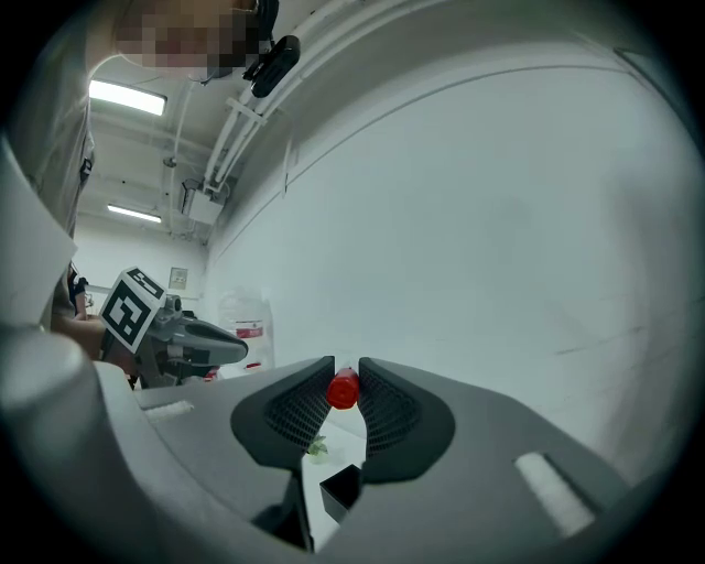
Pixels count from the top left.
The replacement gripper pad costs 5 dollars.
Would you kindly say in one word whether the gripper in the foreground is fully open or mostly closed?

Closed

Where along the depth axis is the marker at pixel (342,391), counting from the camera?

approximately 8.7 centimeters

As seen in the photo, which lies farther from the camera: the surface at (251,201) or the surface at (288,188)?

the surface at (251,201)

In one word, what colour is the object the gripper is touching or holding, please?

Red

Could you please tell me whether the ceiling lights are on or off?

The ceiling lights are on.

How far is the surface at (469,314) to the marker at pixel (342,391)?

approximately 42.8 centimeters

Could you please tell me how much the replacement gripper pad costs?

The replacement gripper pad costs 5 dollars.

